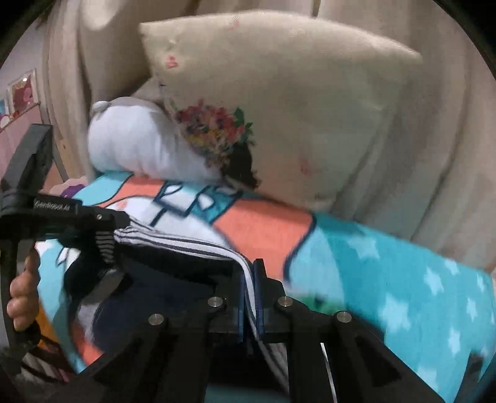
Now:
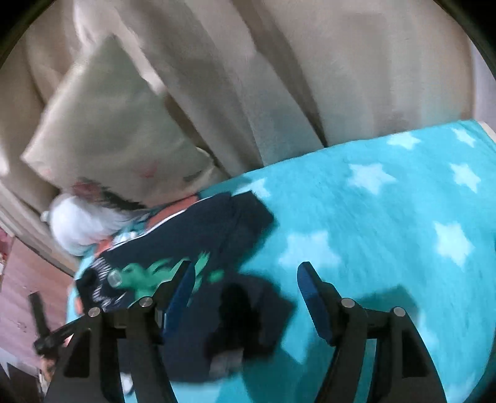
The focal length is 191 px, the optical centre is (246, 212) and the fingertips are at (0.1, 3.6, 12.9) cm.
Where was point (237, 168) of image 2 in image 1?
[352, 212]
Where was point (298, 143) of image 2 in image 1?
[402, 228]
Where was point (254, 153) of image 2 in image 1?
[370, 209]
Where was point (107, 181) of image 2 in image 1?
[260, 138]
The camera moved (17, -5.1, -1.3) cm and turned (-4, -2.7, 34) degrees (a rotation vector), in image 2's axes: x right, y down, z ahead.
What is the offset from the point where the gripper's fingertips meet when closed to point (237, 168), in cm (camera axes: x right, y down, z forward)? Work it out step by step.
Same point in image 1: (352, 212)
Lens distortion: too large to triangulate
Depth: about 28.9 cm
Right of the camera = (x - centre x) * depth / focal length = (237 - 246) * 28.9 / 191 = -1.4 cm
Down from the camera = (y - centre y) * depth / focal length = (168 - 212) * 28.9 / 191 = -6.7 cm
From the fingertips = (right, down, depth) - fingertips = (-1.4, -6.7, 28.9) - (0.1, 3.6, 12.9) = (-1.5, -10.3, 16.0) cm
If I closed now, would that point be between the fingertips? no
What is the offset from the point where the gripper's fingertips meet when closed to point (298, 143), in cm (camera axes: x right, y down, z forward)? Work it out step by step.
Same point in image 1: (402, 228)
Lens distortion: too large to triangulate
Depth: about 23.6 cm
Right of the camera: about 7.0 cm
Down from the camera: about -9.1 cm
From the fingertips = (right, down, depth) - fingertips = (7.0, -9.1, 23.6) - (0.1, 3.6, 12.9) = (6.9, -12.7, 10.7) cm
If I closed now, would that point be between the fingertips? no
